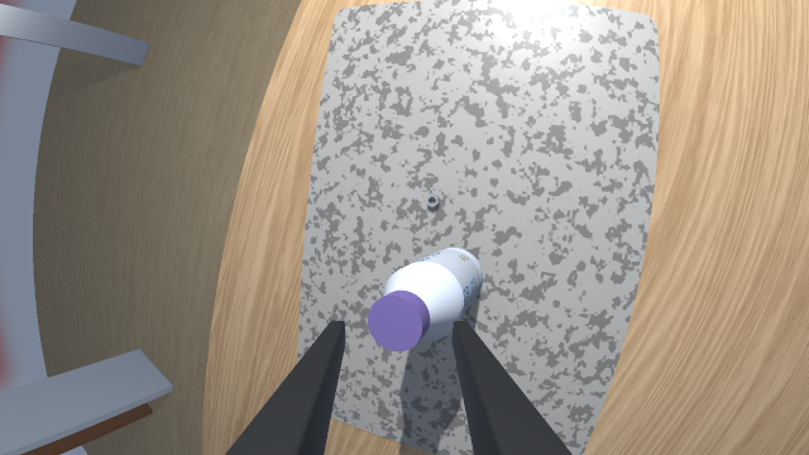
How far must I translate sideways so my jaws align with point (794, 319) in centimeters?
35 to the right
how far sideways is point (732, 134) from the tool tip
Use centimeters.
27 to the right
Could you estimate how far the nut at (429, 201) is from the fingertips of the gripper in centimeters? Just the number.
17
